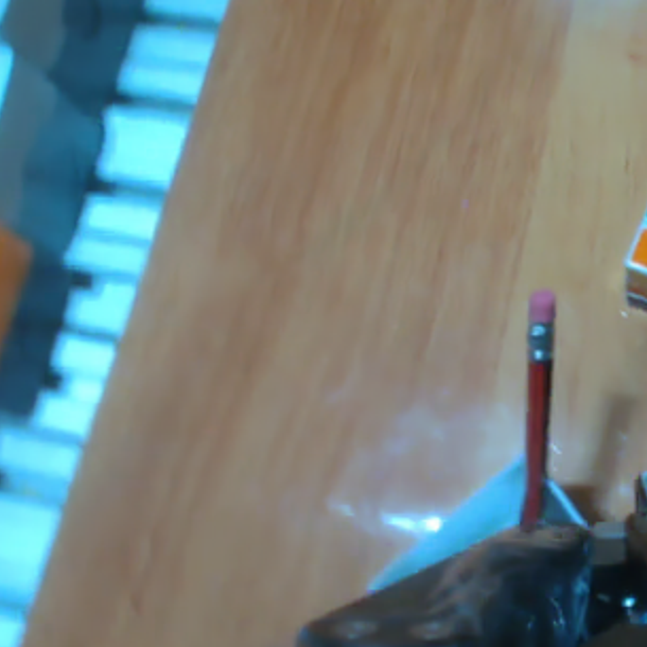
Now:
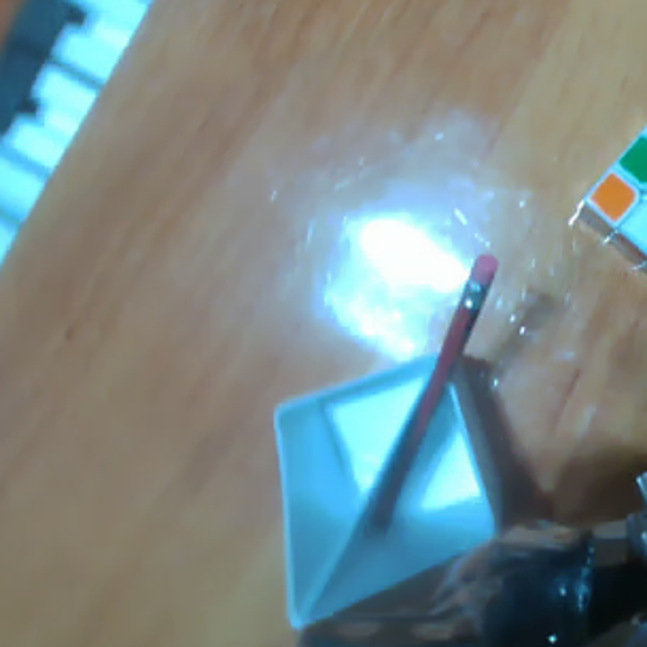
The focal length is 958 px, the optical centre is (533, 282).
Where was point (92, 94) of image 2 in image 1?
[111, 349]
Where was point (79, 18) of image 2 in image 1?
[85, 281]
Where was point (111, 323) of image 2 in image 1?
[178, 576]
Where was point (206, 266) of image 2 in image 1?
[263, 481]
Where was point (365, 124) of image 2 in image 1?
[387, 286]
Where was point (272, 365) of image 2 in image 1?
[359, 566]
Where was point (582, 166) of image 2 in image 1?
[613, 253]
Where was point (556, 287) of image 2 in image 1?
[630, 384]
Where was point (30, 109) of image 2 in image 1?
[53, 383]
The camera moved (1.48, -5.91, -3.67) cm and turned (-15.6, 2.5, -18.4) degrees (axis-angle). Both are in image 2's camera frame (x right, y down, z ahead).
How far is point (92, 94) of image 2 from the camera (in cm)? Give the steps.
In image 1: (111, 349)
Lens distortion: small
With the camera's turn undone = (111, 349) rotated by (15.6, -2.5, 18.4) degrees = (87, -65)
Shift in y = -65 - 94 = -159 px
Pixels from centre = -65 - 282 = -347 px
Depth = (focal length * move down - pixels from centre * move ahead) / shift = (958 * (-5.91) - (-347) * (-3.67)) / (-159) = (-5661.78 - 1273.49) / (-159) = -6935.27 / (-159) = 43.6 cm
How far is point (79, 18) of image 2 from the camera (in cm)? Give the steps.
In image 1: (85, 281)
Lens distortion: small
With the camera's turn undone = (85, 281) rotated by (15.6, -2.5, 18.4) degrees = (74, -149)
Shift in y = -149 - 18 = -167 px
Pixels from centre = -149 - 282 = -431 px
Depth = (focal length * move down - pixels from centre * move ahead) / shift = (958 * (-5.91) - (-431) * (-3.67)) / (-167) = (-5661.78 - 1581.77) / (-167) = -7243.55 / (-167) = 43.4 cm
